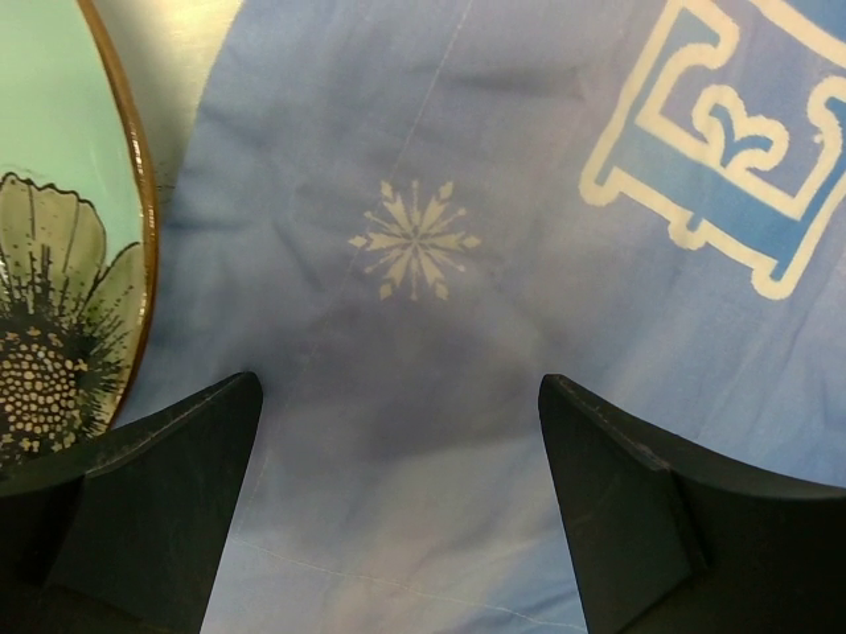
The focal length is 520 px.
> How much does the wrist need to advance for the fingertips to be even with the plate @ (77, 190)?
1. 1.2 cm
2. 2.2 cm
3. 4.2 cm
2
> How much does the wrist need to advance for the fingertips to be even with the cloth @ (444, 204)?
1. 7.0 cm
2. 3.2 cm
2
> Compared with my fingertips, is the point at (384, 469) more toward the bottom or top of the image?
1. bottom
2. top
1
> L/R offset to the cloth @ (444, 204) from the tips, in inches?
right 0.5 in
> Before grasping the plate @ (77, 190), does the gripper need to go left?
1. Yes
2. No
1
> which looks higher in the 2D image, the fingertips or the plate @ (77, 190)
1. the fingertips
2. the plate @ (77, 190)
2
